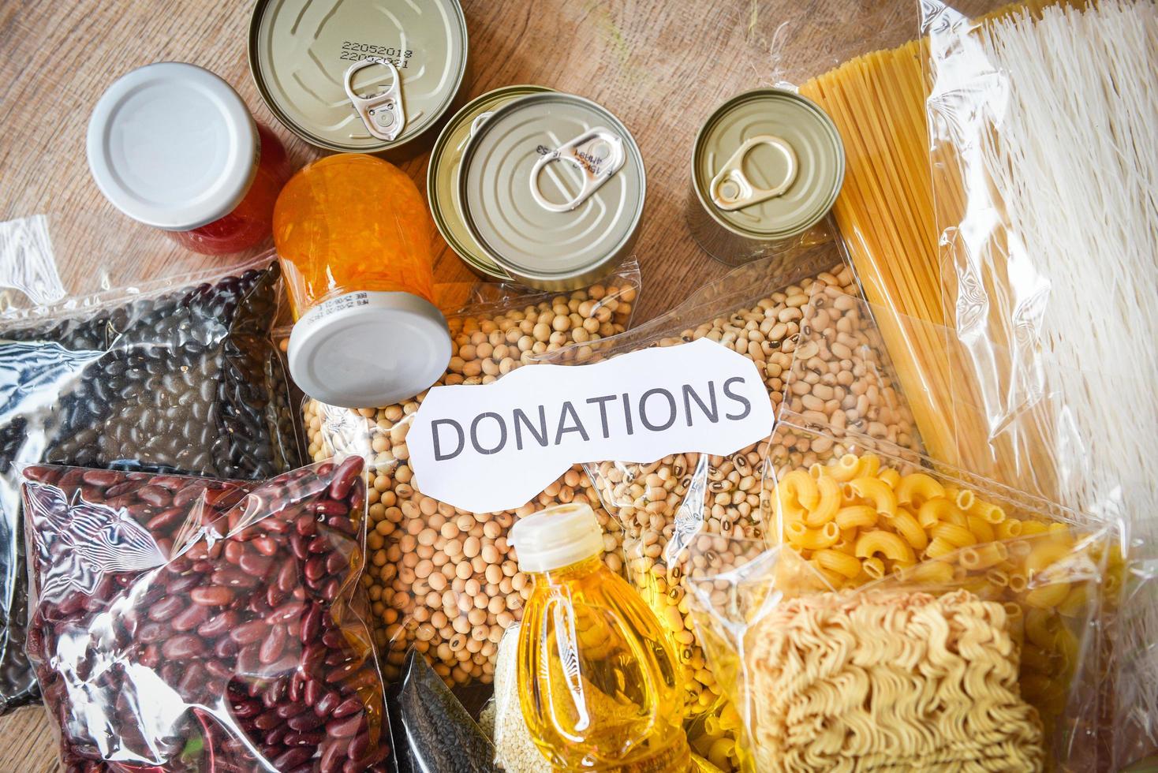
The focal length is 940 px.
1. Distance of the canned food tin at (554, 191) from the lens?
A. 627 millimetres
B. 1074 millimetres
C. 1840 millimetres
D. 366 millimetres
D. 366 millimetres
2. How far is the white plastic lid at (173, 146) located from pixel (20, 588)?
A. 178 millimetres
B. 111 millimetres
A. 178 millimetres
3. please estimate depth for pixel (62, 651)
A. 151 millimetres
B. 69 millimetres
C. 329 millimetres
C. 329 millimetres
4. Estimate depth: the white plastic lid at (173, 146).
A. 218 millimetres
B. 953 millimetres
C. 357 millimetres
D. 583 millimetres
C. 357 millimetres
